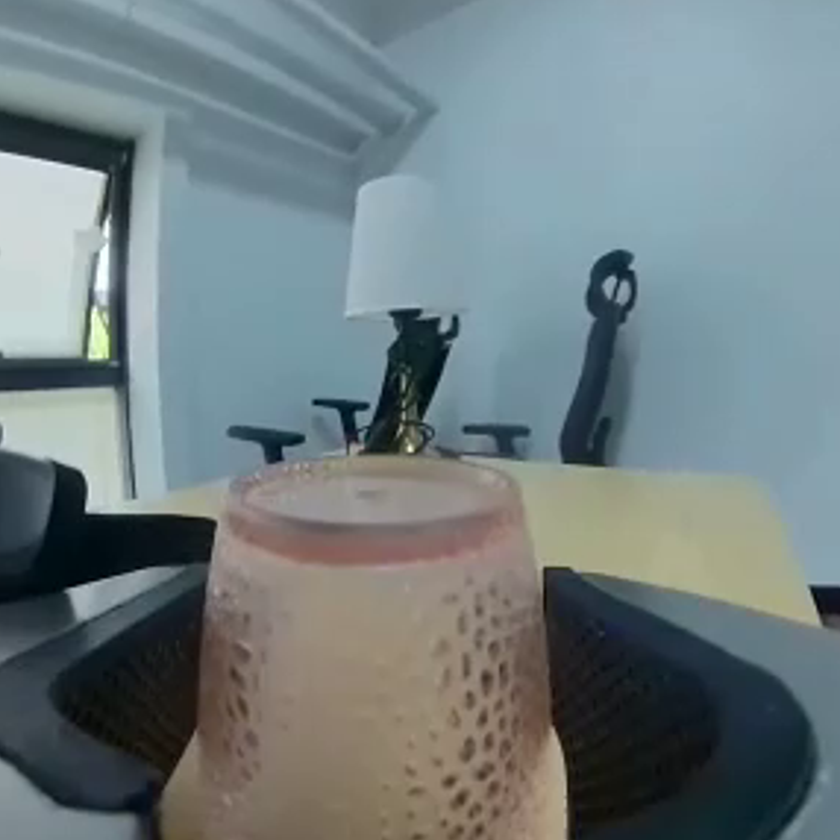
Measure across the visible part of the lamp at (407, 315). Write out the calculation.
Actual size ≈ 13.0 cm
Endpoints: (348, 315), (456, 315)
Size in the image = 456 − 348 = 108 px
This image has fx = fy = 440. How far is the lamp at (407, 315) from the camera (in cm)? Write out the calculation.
Depth = focal length × actual size ÷ size in the image = 440 × 13.0 ÷ 108 = 53.0 cm
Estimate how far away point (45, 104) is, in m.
1.137
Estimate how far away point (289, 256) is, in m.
1.766
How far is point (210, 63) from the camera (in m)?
1.380
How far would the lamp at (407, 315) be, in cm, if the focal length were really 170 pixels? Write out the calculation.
Depth = focal length × actual size ÷ size in the image = 170 × 13.0 ÷ 108 = 20.5 cm
